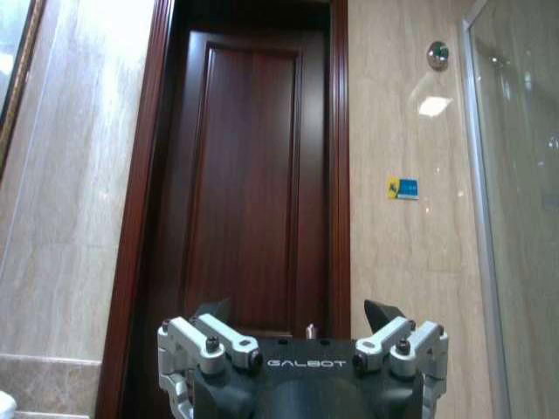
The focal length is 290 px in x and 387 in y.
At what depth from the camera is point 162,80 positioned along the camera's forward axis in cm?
112.9

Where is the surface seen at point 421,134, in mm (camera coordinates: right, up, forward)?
(570, 240, 1168)

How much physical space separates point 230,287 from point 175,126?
566mm

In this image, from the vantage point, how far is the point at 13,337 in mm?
915

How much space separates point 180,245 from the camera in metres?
1.111

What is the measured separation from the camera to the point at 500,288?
3.279ft

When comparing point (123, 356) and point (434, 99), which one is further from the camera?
point (434, 99)

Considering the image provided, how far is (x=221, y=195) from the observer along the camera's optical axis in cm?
116.2

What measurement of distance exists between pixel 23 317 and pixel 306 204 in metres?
1.021

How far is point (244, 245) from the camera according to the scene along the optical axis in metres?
1.127

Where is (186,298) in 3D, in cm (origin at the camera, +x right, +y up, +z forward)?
(-36.7, -24.4, 107.3)

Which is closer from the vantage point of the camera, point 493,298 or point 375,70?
point 493,298

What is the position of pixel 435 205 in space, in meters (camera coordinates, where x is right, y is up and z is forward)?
(0.602, 0.020, 1.120)

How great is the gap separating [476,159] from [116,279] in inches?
55.15

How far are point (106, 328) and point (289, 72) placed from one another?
1047 mm

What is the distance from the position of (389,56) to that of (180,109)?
92.4cm

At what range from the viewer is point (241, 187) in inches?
46.21

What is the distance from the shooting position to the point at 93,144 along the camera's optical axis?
3.510 feet

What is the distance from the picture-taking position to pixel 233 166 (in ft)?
3.905

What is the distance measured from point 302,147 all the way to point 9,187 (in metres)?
1.089

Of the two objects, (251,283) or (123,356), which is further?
(251,283)
